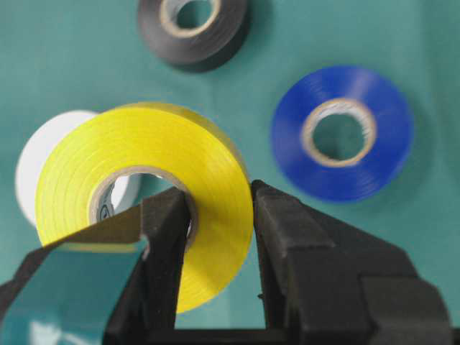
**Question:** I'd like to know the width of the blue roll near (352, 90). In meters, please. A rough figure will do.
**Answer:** about 0.07 m

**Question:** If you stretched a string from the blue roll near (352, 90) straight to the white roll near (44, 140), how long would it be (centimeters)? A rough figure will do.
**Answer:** about 19 cm

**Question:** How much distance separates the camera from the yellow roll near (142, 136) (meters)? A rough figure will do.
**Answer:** about 0.14 m

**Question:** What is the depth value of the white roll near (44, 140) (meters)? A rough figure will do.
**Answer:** about 0.29 m

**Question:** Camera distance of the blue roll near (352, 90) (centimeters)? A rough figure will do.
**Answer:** about 25 cm

